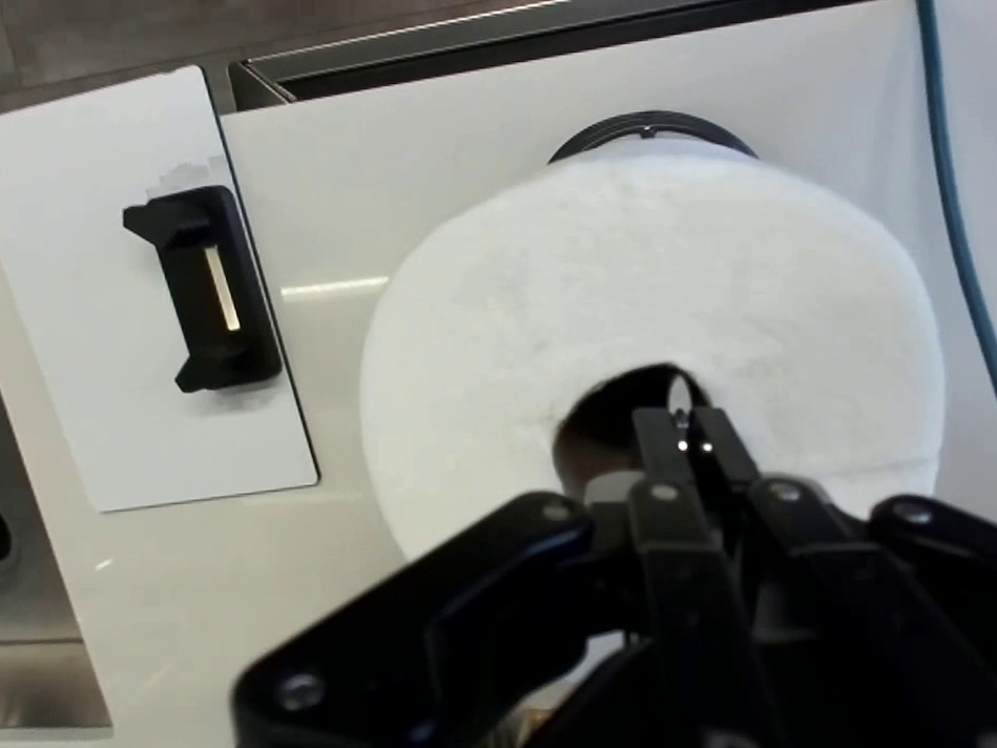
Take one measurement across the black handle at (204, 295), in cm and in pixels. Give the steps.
Physical size ≈ 13.9 cm
Edge pixels: (173, 193), (232, 386)
Size in pixels = √((232 - 173)² + (386 - 193)²) = 202 px
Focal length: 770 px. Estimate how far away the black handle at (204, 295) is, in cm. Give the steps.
Distance from the camera = focal length · physical size / size in pixels = 770 · 13.9 / 202 = 53.0 cm
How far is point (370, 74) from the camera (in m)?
0.52
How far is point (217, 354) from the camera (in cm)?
54.5
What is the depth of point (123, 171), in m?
0.55
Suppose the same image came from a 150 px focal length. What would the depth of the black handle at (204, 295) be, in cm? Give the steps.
Distance from the camera = focal length · physical size / size in pixels = 150 · 13.9 / 202 = 10.3 cm
